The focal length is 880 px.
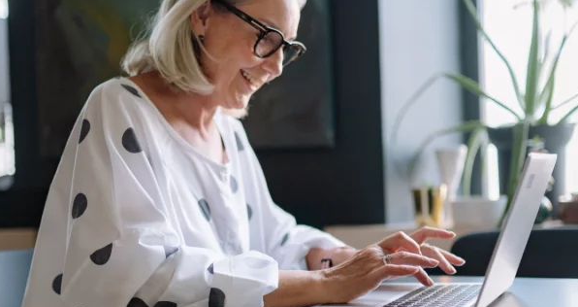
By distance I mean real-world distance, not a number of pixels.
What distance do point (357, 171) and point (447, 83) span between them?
0.51 m

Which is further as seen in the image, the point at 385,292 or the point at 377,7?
the point at 377,7

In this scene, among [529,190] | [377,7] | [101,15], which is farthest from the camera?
[101,15]

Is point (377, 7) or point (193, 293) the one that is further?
point (377, 7)

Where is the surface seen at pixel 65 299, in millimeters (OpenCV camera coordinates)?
(-307, 200, 1218)

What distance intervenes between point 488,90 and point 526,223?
146 cm

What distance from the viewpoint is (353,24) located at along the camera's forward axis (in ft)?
7.55

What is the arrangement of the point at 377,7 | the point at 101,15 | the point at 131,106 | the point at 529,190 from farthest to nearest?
the point at 101,15 > the point at 377,7 > the point at 131,106 > the point at 529,190

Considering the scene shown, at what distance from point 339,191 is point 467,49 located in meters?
0.70

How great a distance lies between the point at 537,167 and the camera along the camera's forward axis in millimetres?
1161

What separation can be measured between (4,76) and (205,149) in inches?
62.3

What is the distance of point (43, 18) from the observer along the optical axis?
279 centimetres

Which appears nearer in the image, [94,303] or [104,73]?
[94,303]

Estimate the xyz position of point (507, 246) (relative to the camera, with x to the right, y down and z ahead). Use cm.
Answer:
(29, 12, 115)

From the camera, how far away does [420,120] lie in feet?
8.03

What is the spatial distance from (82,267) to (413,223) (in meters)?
1.29

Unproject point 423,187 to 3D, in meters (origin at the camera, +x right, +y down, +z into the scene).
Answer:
(0.34, 0.09, 2.22)

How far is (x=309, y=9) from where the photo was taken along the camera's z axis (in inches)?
91.9

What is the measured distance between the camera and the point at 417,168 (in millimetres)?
2427

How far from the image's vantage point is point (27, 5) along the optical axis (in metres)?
2.88

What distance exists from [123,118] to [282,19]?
331 millimetres

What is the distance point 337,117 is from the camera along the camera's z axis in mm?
2338

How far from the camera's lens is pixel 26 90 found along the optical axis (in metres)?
2.91
